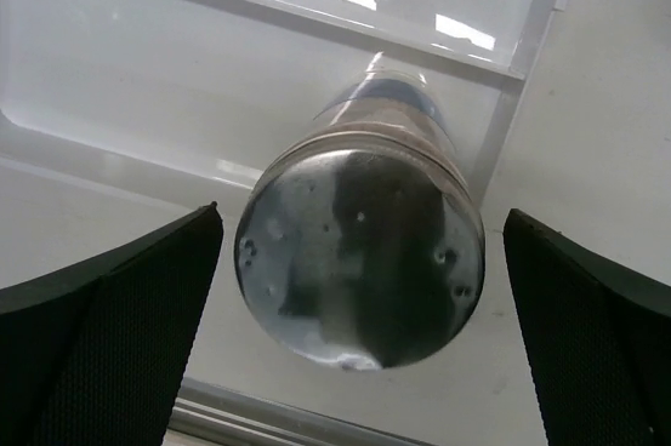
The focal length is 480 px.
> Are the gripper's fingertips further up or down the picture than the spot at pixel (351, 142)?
down
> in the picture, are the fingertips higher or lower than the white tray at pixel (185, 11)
lower
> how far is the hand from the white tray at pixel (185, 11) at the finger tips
15.9 cm
